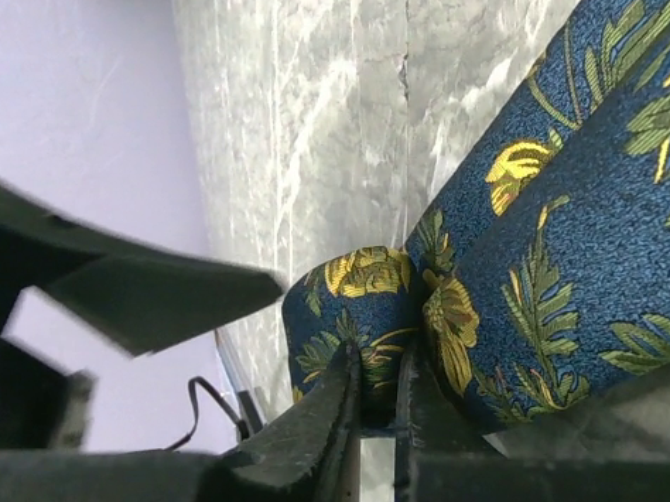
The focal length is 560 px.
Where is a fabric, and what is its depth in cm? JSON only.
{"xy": [643, 212], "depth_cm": 7.1}
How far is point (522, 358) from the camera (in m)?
0.094
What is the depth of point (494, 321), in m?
0.098
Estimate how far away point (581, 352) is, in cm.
8.4
